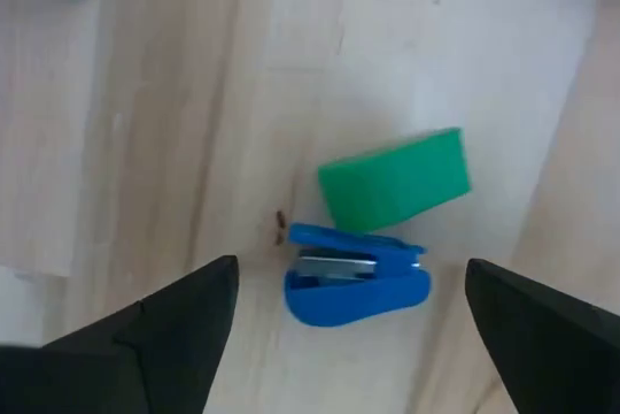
From the camera's perspective on the wrist, up or down to point at the green block seen at (x=394, y=182)? Reply in plain English.
Seen from the hand camera, aiming at the green block seen at (x=394, y=182) calls for a shift up.
how far the small blue stapler seen at (x=355, y=282) from gripper fingers
Reply in plain English.
The gap between the jaw tips and the small blue stapler seen at (x=355, y=282) is about 1.2 cm.
If I'm looking through this camera, how far away is the green block seen at (x=394, y=182)? Reply in plain English.
In camera coordinates, the green block seen at (x=394, y=182) has a depth of 9.2 cm.
